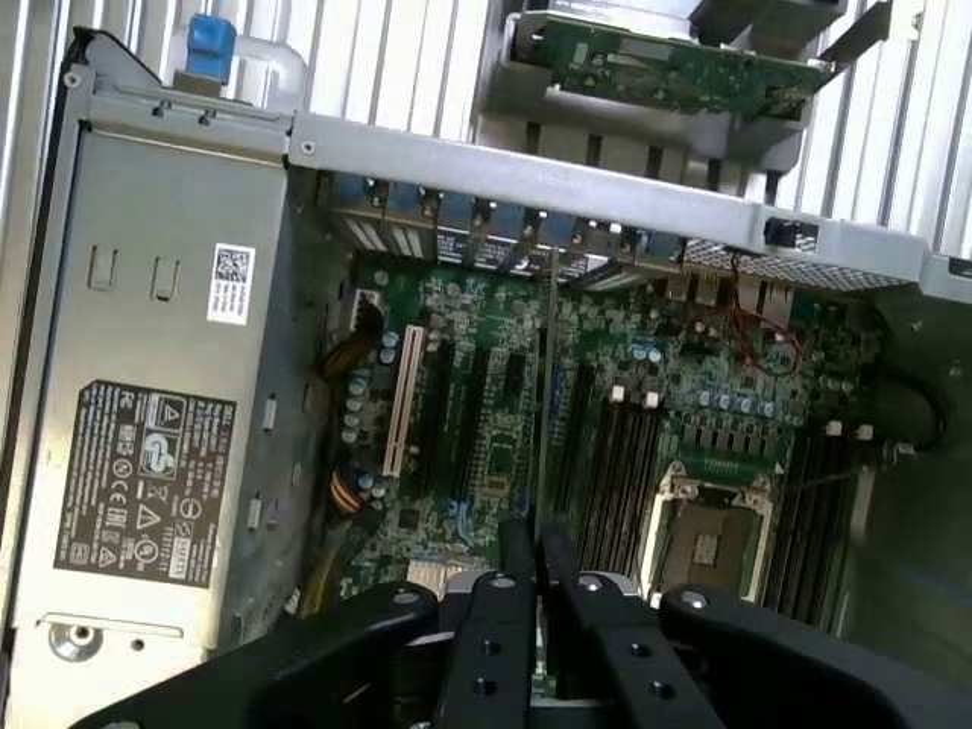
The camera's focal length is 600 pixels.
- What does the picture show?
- It shows the inside of an open desktop computer case, with a black gripper reaching in over the circuit board.
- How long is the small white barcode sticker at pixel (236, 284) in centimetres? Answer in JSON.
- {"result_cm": 2.6}
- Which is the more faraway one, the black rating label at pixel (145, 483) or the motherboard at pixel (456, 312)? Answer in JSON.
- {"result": "motherboard"}
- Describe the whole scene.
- An open metal computer case holds a green circuit board with expansion slots, memory slots and a processor socket, beside a large metal power supply with printed labels. A black gripper reaches in from the bottom edge. Another green circuit board lies outside the case at the top.
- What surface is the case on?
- It is on a pale, ridged surface that looks like metal.
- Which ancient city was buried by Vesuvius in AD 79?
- Pompeii was buried by the eruption, along with nearby towns such as Herculaneum.
